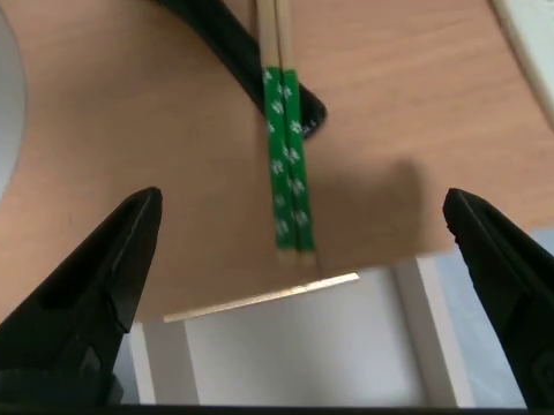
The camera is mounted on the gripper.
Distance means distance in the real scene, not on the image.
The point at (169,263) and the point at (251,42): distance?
Approx. 10.2 centimetres.
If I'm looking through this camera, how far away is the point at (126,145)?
Approx. 17.4 centimetres.
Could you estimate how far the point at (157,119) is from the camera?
Approx. 17.4 centimetres.
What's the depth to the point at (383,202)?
Approx. 15.9 centimetres.
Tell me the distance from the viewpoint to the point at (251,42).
Approx. 16.2 centimetres.
